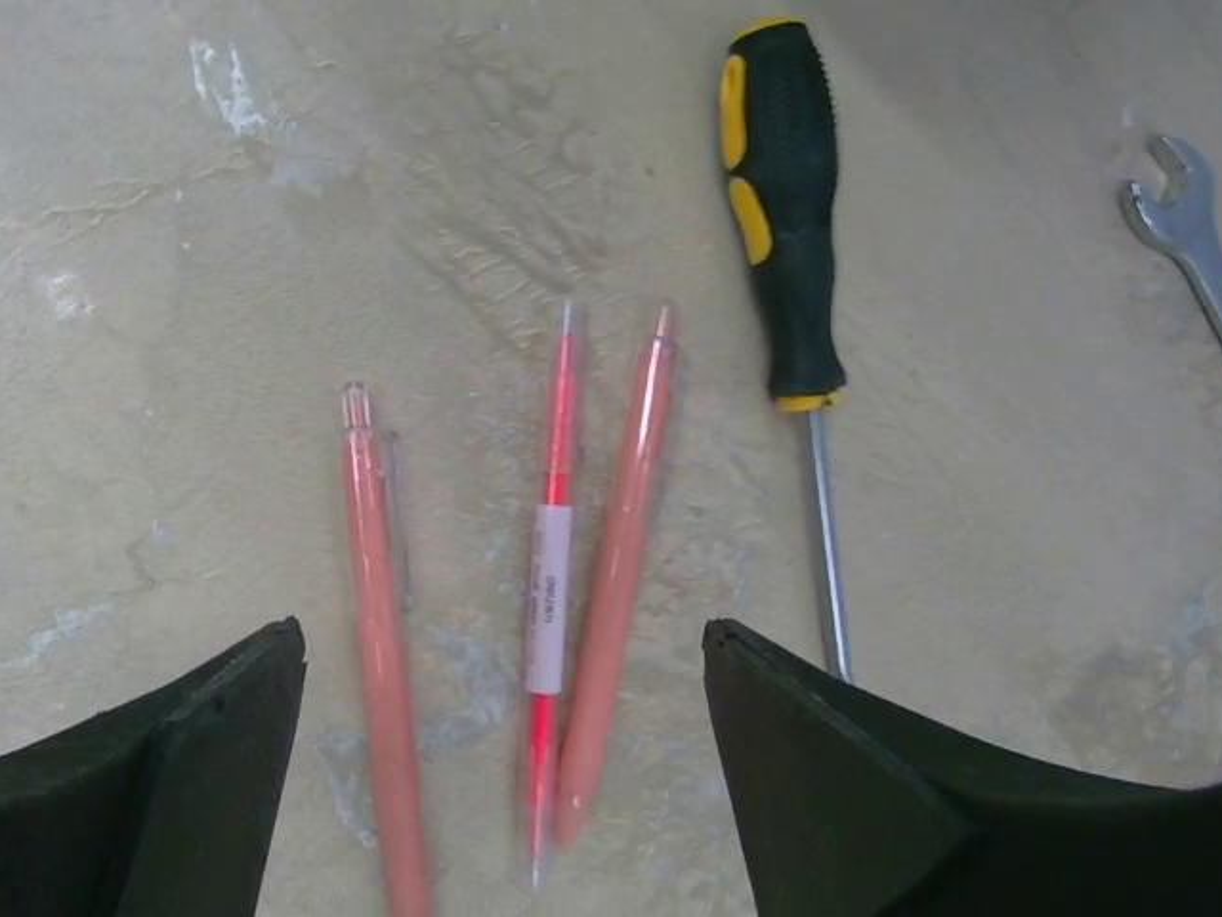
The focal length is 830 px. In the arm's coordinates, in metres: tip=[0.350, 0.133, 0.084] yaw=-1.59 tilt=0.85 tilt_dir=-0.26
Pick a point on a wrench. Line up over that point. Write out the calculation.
Wrench: at (1171, 220)
Where the gripper would land: (438, 573)
Offset right in the picture: about 0.247 m
Offset up in the picture: about 0.111 m
Picture right, in the arm's axes = (cos(yaw), sin(yaw)) = (cos(-1.59), sin(-1.59)) = (-0.019, -1.000)
Picture up, in the arm's axes = (-sin(yaw), cos(yaw)) = (1.000, -0.019)
Move = offset right * picture right + offset up * picture up = 0.247 * (-0.019, -1.000) + 0.111 * (1.000, -0.019) = (0.106, -0.249) m
Target = tip + move = (0.350, 0.133) + (0.106, -0.249) = (0.456, -0.116) m
Length of the move = sqrt(0.106^2 + (-0.249)^2) = 0.271 m
Lined up already (within 0.02 m)? 0.271 >= 0.02, so no
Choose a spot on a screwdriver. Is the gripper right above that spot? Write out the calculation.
Screwdriver: at (778, 125)
Where the gripper would land: (438, 573)
Offset right in the picture: about 0.083 m
Offset up in the picture: about 0.115 m
Picture right, in the arm's axes = (cos(yaw), sin(yaw)) = (cos(-1.59), sin(-1.59)) = (-0.019, -1.000)
Picture up, in the arm's axes = (-sin(yaw), cos(yaw)) = (1.000, -0.019)
Move = offset right * picture right + offset up * picture up = 0.083 * (-0.019, -1.000) + 0.115 * (1.000, -0.019) = (0.113, -0.085) m
Target = tip + move = (0.350, 0.133) + (0.113, -0.085) = (0.463, 0.048) m
Length of the move = sqrt(0.113^2 + (-0.085)^2) = 0.141 m
Lined up (within 0.02 m)? 0.141 >= 0.02, so no
